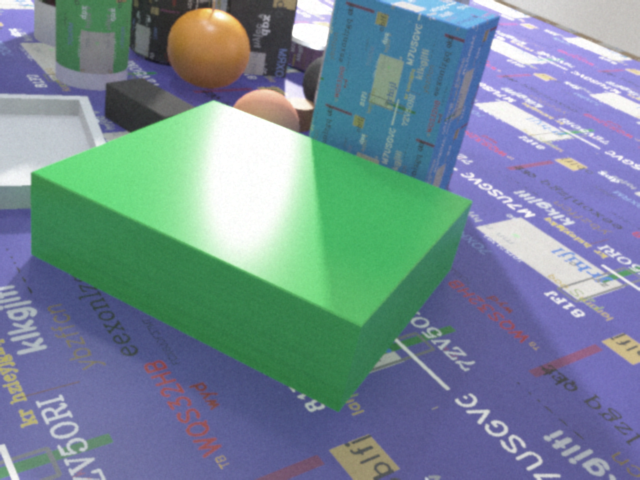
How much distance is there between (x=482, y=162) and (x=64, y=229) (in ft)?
1.35

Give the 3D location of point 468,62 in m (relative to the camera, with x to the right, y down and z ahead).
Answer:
(0.096, -0.115, 0.483)

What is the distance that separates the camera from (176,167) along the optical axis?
0.45m

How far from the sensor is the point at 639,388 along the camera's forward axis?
0.44 meters

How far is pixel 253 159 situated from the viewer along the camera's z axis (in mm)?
479

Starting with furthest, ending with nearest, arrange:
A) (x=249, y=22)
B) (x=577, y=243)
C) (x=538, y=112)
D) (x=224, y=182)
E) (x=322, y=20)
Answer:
(x=322, y=20) > (x=538, y=112) > (x=249, y=22) > (x=577, y=243) > (x=224, y=182)

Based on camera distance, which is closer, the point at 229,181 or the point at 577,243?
the point at 229,181

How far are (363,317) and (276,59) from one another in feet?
1.62

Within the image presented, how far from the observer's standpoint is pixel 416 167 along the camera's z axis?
1.656 ft

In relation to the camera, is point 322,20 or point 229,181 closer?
point 229,181

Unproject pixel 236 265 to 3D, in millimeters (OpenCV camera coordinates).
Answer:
(-41, 13, 370)

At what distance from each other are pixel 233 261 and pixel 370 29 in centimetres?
20.0

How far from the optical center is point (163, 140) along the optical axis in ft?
1.57

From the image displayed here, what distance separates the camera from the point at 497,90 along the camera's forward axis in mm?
908

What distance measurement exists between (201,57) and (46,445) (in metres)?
0.44

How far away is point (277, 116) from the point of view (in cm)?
57.5

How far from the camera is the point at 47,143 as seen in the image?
560 mm
